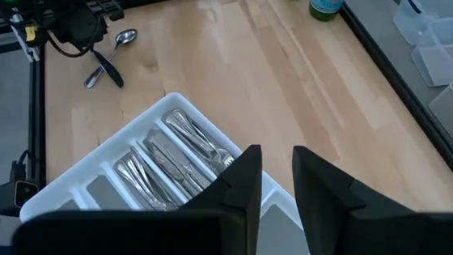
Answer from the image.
The separation between the fingertips and the silverware at <133, 170> measures 17.1 inches.
